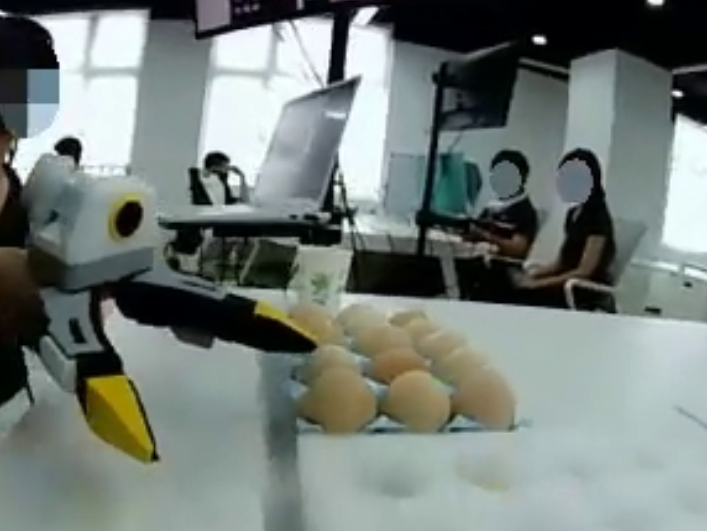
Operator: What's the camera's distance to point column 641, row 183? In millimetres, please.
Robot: The camera is 4010 millimetres from point column 641, row 183.
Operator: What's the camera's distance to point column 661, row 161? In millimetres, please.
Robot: The camera is 4032 millimetres from point column 661, row 161.
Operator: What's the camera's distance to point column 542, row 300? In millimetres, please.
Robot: The camera is 2254 millimetres from point column 542, row 300.
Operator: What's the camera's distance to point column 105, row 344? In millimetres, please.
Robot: The camera is 249 millimetres from point column 105, row 344.
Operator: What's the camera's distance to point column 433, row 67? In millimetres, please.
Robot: The camera is 4707 millimetres from point column 433, row 67.
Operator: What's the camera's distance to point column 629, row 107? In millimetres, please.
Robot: The camera is 3871 millimetres from point column 629, row 107.
